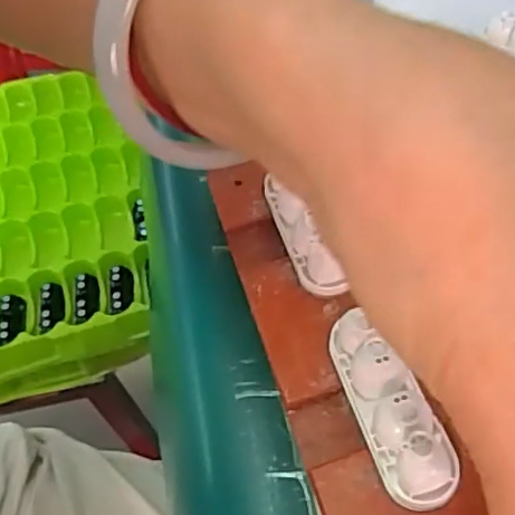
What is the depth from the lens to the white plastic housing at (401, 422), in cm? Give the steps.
Opposite edges: (346, 311), (439, 509)
Actual size parallel to the image plane ≈ 6.2 cm
Size in pixels = √((439 - 346)² + (509 - 311)²) = 219 px
Focal length ≈ 650 px
Depth = focal length · actual size / size in pixels = 650 · 6.2 / 219 = 18.4 cm
